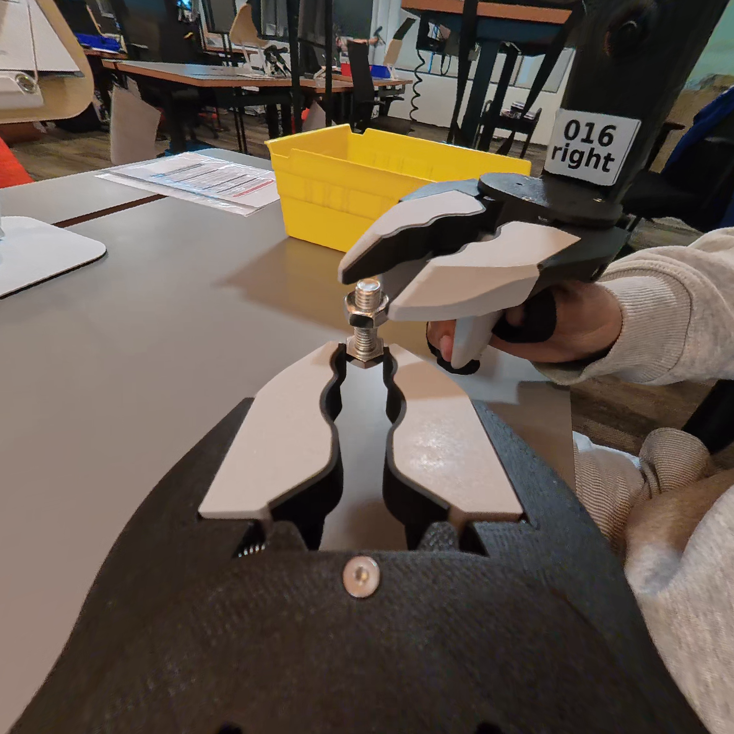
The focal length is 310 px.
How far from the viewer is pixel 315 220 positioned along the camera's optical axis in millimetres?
375

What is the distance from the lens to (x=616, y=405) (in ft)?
4.147

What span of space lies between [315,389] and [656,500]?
0.281 meters

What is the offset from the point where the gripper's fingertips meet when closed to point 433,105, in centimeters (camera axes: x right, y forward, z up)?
(98.7, 443.2, 387.9)

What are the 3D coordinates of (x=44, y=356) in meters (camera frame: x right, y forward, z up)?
(-0.242, 0.231, 0.008)

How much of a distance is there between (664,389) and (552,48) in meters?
1.427

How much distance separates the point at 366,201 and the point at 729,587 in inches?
14.98

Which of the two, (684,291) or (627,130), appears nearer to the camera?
(627,130)

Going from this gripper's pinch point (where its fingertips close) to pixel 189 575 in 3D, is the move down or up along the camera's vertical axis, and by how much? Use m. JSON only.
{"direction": "down", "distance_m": 0.046}

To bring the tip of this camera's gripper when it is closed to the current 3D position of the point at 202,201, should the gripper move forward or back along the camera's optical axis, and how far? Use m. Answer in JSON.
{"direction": "forward", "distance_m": 0.329}

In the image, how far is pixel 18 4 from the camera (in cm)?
23.6

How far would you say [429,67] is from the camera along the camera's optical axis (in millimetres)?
4457

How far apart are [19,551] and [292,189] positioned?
0.369 meters

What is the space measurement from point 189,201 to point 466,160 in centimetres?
41.5

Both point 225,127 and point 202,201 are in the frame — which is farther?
point 225,127

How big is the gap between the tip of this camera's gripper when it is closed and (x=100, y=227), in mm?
437

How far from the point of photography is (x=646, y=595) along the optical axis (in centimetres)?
15.8

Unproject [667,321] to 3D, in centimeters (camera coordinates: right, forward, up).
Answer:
(19.3, 19.8, 2.9)

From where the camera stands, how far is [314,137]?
1.319 ft

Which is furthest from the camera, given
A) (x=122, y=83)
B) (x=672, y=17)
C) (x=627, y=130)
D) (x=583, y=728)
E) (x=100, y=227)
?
(x=122, y=83)

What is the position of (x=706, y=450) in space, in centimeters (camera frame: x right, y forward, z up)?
(30.6, 27.8, -7.5)

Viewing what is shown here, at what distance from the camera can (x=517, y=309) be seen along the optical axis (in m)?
0.148

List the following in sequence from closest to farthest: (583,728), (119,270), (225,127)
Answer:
1. (583,728)
2. (119,270)
3. (225,127)

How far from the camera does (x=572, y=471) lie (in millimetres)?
206

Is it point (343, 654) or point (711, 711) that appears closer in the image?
point (343, 654)

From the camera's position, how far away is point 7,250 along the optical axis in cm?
31.7
